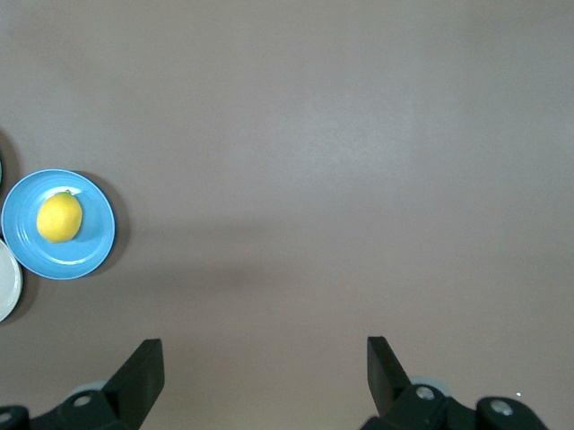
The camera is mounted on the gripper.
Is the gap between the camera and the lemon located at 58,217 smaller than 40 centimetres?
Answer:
No.
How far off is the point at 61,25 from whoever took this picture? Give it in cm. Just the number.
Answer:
59.4
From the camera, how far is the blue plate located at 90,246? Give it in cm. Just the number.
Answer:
62.5
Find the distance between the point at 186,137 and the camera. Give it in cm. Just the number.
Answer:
61.7
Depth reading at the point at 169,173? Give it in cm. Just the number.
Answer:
62.4
